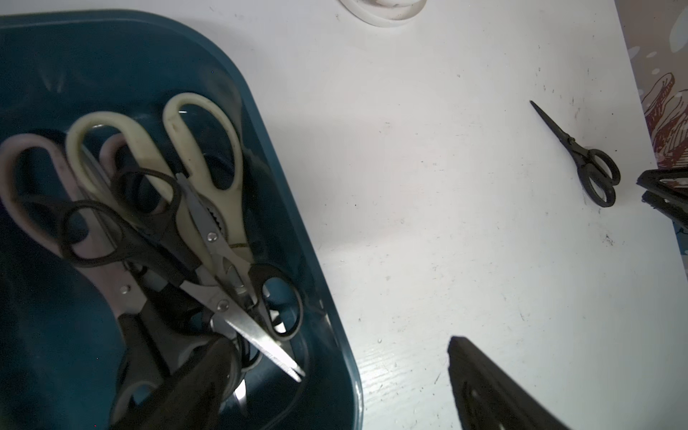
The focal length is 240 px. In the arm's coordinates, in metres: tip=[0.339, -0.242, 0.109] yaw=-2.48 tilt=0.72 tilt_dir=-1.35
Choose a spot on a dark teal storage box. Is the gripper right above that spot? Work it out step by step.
Dark teal storage box: at (327, 297)
Spot straight below the gripper: (308, 314)
Error right in the image ~ 0.004 m
Error up in the image ~ 0.013 m
Image right, in the arm's axes = (cos(yaw), sin(yaw)) = (cos(-2.48), sin(-2.48)) = (-0.789, -0.614)
Image up, in the arm's axes = (-sin(yaw), cos(yaw)) = (0.614, -0.789)
Move = error right * image right + error up * image up = 0.004 * (-0.789, -0.614) + 0.013 * (0.614, -0.789) = (0.005, -0.013) m
New position = tip + move = (0.339, -0.242) + (0.005, -0.013) = (0.344, -0.255) m
Length of the move = sqrt(0.005**2 + (-0.013)**2) = 0.014 m
Lined up (within 0.02 m)? 0.014 < 0.02, so yes
